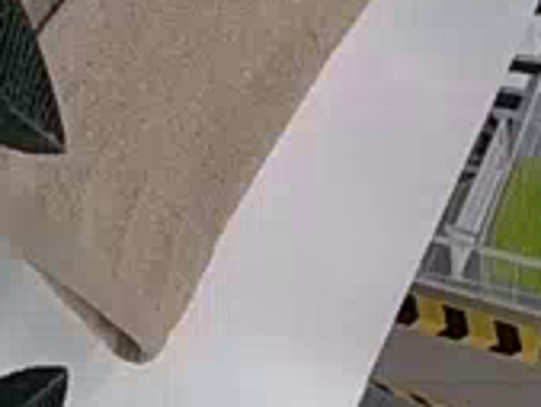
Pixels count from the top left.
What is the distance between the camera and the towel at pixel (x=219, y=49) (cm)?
35.8

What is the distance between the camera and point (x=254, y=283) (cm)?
46.0

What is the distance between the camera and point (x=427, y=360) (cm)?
269.3

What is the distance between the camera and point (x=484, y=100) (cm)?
85.0

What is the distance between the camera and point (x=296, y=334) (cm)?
53.1

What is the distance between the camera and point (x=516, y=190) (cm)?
186.8

